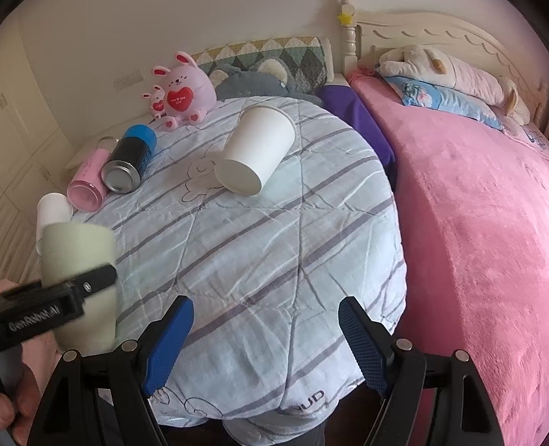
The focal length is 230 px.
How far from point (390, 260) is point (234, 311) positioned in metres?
0.150

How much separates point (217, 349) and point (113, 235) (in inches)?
5.31

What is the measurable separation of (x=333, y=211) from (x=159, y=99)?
97.5cm

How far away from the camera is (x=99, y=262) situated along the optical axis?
0.143 meters

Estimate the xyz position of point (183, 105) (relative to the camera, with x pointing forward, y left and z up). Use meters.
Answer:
(0.382, 0.176, 0.236)

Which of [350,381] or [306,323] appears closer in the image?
[306,323]

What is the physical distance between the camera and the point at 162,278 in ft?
0.616

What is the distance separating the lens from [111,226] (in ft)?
0.805

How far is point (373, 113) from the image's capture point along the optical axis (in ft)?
2.246

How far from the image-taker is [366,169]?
0.251 meters

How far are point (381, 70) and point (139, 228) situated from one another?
1.100 meters

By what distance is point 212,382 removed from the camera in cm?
12.9

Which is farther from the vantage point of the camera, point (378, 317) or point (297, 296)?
point (378, 317)

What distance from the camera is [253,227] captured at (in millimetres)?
211

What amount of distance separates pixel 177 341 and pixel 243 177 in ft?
0.540

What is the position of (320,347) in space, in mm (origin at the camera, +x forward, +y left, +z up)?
(144, -34, -88)

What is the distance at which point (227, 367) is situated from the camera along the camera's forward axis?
136mm

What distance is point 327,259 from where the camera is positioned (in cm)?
18.2

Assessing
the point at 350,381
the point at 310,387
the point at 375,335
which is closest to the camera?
the point at 375,335

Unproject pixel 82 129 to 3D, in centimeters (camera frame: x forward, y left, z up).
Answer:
(129.5, 158.7, 83.3)

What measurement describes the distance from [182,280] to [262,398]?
0.119 metres

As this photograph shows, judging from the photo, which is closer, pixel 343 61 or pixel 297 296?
pixel 297 296

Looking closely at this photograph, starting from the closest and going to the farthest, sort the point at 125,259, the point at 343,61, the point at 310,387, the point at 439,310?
the point at 310,387 → the point at 125,259 → the point at 439,310 → the point at 343,61
